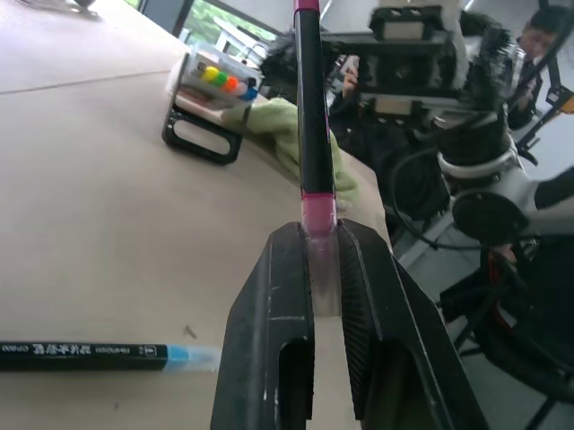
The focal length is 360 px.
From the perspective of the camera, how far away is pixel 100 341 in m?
0.158

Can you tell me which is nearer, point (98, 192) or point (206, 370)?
point (206, 370)

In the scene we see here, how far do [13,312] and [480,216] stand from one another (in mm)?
369

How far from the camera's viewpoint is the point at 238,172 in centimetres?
37.3

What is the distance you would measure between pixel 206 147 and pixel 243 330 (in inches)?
12.55

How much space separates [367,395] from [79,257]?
6.86 inches

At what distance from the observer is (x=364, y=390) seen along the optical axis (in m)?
0.064

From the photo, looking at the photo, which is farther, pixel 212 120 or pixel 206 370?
pixel 212 120

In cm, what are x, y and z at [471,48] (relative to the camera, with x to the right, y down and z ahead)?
(12.1, -11.3, 23.5)

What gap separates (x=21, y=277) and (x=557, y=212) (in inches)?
15.52

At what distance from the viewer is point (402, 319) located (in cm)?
6.1

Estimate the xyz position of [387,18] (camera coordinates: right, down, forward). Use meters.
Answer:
(0.050, -0.104, 0.183)

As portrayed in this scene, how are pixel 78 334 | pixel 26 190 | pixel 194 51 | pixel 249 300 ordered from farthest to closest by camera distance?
pixel 194 51 > pixel 26 190 > pixel 78 334 > pixel 249 300

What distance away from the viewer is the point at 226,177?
1.150 ft

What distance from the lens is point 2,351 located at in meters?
0.129

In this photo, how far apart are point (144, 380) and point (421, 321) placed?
0.139 m

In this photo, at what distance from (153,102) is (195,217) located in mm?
187

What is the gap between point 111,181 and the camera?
0.809ft

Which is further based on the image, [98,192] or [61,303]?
[98,192]

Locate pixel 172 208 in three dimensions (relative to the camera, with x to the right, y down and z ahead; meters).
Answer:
(-0.086, -0.007, 0.261)

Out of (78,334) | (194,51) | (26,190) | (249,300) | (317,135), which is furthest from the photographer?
(194,51)

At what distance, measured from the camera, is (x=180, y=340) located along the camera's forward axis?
7.15 inches

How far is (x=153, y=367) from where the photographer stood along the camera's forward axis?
6.30 inches
